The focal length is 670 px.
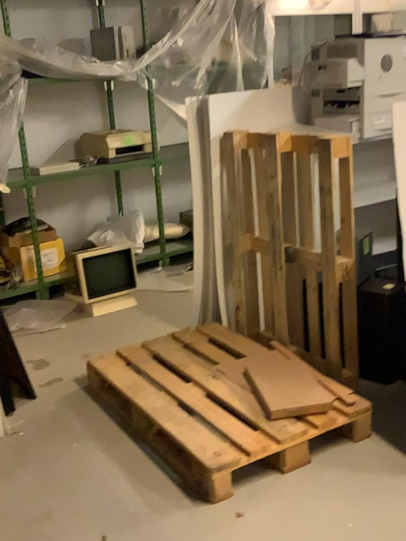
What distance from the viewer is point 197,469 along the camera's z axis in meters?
2.51

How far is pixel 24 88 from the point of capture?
435 centimetres

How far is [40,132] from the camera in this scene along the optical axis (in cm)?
451

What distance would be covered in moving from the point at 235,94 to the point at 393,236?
1.22 metres

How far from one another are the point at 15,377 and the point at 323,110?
2.13 meters

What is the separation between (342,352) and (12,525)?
5.31ft

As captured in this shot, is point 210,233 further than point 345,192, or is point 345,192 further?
point 210,233

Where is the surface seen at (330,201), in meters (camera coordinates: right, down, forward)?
(0.58, -0.31, 3.06)

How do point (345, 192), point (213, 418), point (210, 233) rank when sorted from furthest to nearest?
1. point (210, 233)
2. point (345, 192)
3. point (213, 418)

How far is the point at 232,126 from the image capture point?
3595 millimetres

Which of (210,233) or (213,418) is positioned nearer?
(213,418)

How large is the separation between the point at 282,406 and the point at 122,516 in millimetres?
781

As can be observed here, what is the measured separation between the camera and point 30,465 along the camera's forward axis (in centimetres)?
277

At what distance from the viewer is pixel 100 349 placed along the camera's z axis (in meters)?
3.85

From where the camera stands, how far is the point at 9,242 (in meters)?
4.72

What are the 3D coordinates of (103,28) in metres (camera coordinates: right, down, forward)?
(-0.73, -1.79, 4.83)

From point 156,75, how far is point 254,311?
1968 mm

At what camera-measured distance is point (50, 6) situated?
454cm

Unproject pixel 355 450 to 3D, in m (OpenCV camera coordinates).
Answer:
(0.61, 0.72, 2.74)

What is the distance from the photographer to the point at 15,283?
4.64 metres

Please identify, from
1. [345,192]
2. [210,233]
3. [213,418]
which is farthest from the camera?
[210,233]

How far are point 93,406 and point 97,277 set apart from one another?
1.41 m

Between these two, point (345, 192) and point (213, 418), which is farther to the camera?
point (345, 192)
